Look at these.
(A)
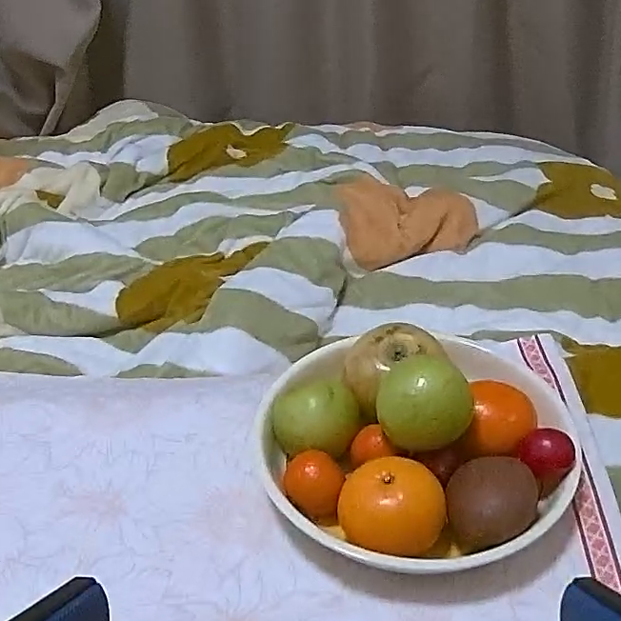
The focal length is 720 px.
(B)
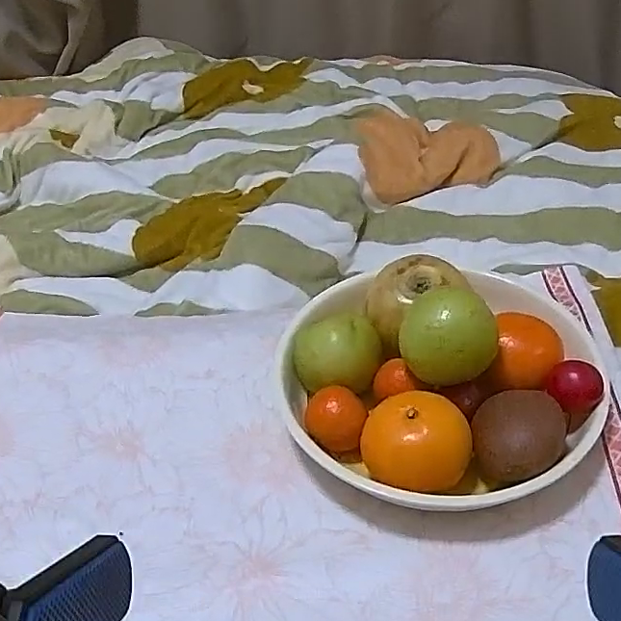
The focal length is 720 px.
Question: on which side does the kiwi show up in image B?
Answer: Right

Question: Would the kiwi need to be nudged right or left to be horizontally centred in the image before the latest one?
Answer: Left

